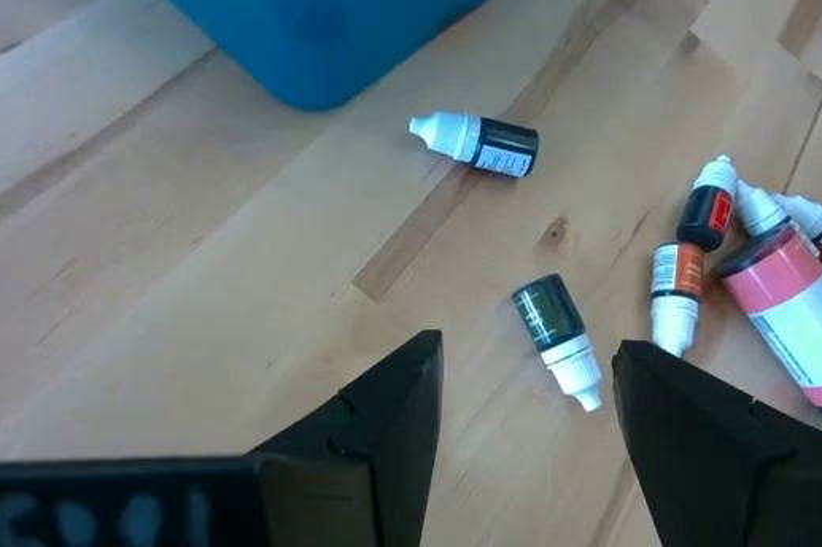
Tell the distance of the fingers tips to the dark green bottle at (557,336). No need to be exact. Write numbers in words.
=> three inches
gripper pushed 1 inch where it points... still short of the large pink-bodied bottle at (811,328)? (Y/N)
=> Y
Which way should I jog the tool to line it up with the large pink-bodied bottle at (811,328), left or right?
=> right
